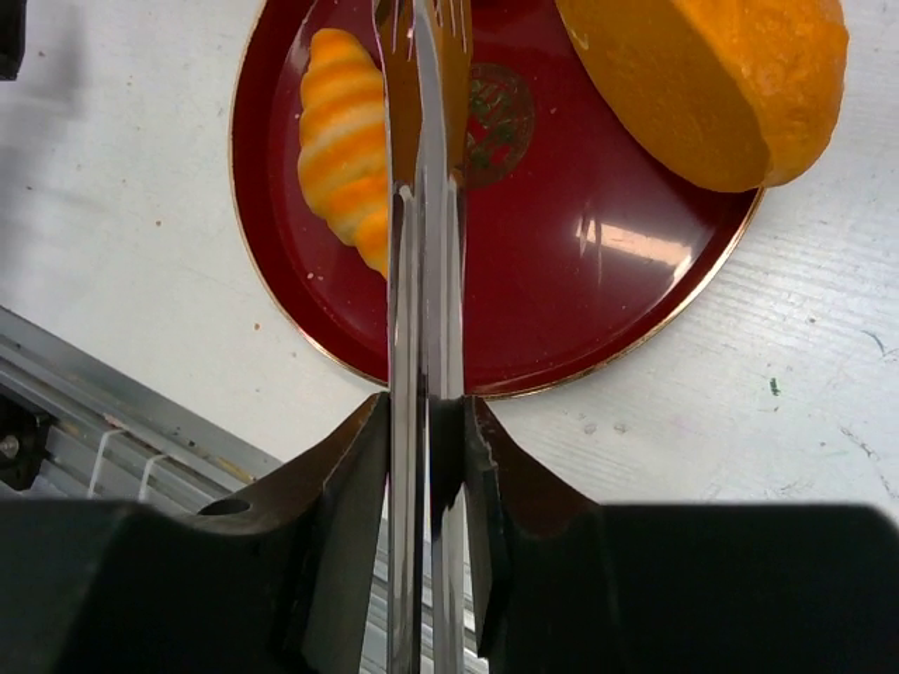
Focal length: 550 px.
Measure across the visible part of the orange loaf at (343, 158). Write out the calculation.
True span ≈ 12.0 cm
Opposite edges: (343, 31), (343, 242)
Span in the image = 242 - 31 = 211 px
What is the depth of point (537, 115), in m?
0.294
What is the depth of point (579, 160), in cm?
28.6
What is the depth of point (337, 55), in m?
0.302
